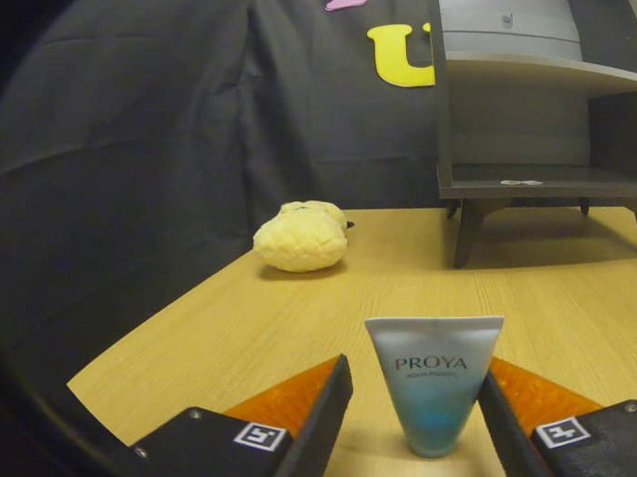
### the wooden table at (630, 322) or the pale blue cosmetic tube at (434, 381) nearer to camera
The pale blue cosmetic tube

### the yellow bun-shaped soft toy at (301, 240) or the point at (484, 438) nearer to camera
The point at (484, 438)

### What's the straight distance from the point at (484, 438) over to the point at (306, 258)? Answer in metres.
Around 0.345 metres

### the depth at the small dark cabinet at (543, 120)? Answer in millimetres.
Around 421 millimetres

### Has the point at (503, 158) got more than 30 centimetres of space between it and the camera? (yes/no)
Yes

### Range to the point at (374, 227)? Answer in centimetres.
Around 64.2 centimetres

